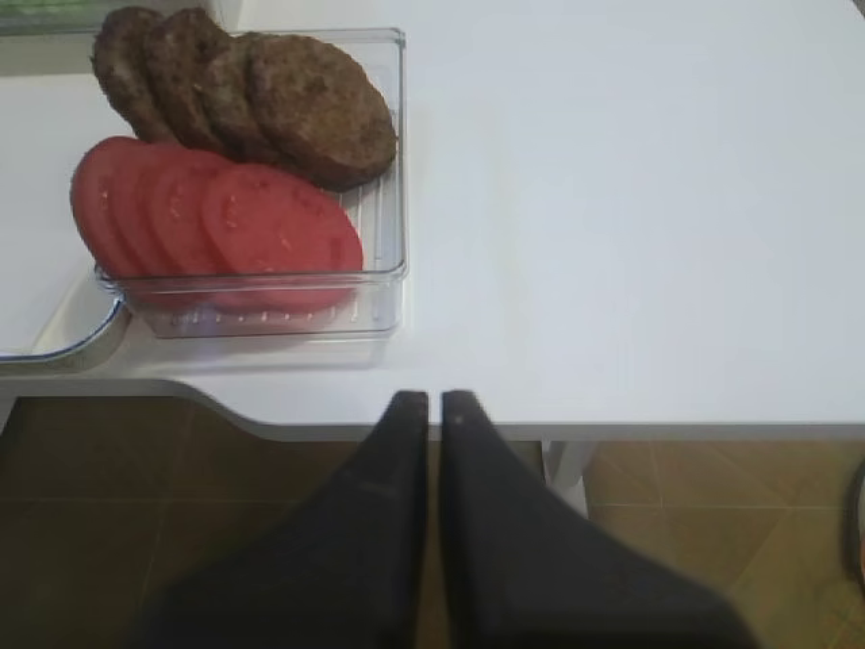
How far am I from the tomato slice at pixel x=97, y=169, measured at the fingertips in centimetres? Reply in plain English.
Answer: 23.9cm, roughly.
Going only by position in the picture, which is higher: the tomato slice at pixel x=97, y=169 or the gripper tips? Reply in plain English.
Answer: In the picture, the tomato slice at pixel x=97, y=169 appears higher than the gripper tips.
